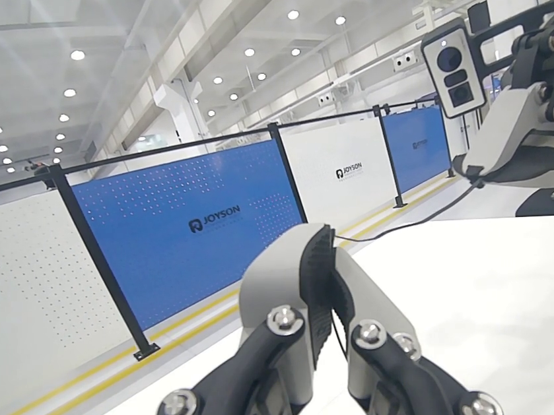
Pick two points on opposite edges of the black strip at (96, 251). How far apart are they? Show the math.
True size ≈ 115.2 cm
Endpoints: (53, 165), (148, 354)
Size in pixels = √((148 − 53)² + (354 − 165)²) = 212 px
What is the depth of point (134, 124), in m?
5.892
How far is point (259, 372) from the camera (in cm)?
7.9
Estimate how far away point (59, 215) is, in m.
1.600
